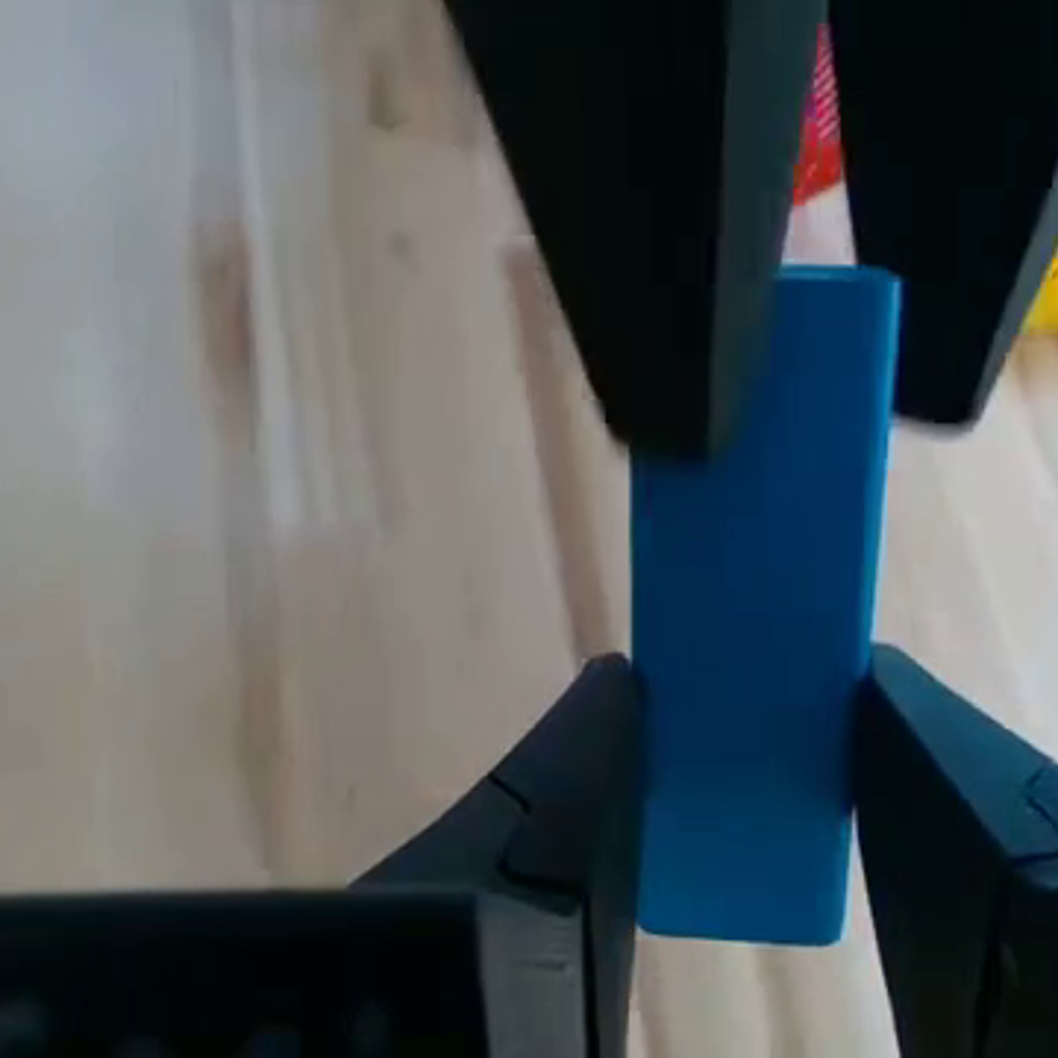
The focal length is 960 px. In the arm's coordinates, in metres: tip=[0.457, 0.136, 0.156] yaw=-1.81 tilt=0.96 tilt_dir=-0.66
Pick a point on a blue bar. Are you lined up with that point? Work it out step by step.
Blue bar: pixel (762, 601)
Spot straight below the gripper: (737, 694)
Offset right in the picture ~ -0.009 m, after correcting for the viewing angle (in raw pixels, the point is right of the landing spot)
Offset up in the picture ~ 0.003 m
Picture right, in the arm's axes = (cos(yaw), sin(yaw)) = (cos(-1.81), sin(-1.81)) = (-0.237, -0.972)
Picture up, in the arm's axes = (-sin(yaw), cos(yaw)) = (0.972, -0.237)
Move = offset right * picture right + offset up * picture up = -0.009 * (-0.237, -0.972) + 0.003 * (0.972, -0.237) = (0.005, 0.008) m
Target = tip + move = (0.457, 0.136) + (0.005, 0.008) = (0.462, 0.144) m
Distance to move = sqrt(0.005**2 + 0.008**2) = 0.009 m
Lined up (within 0.02 m)? 0.009 < 0.02, so yes
